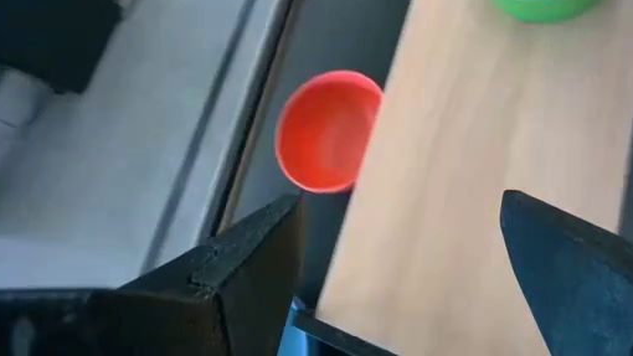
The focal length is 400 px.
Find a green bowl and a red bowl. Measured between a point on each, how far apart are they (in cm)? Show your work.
Green bowl: at (551, 6), depth ≈ 30.3 cm
Red bowl: at (328, 118), depth ≈ 53.6 cm
Gap across the image ≈ 20.6 cm
Depth gap = 53.6 - 30.3 = 23.3 cm
Straight-line distance = sqrt(gap across the image^2 + depth gap^2) = sqrt(20.6^2 + 23.3^2) = 31.1 cm
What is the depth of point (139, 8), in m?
2.442
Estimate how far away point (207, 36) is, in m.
2.089
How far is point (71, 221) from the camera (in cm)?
199.7
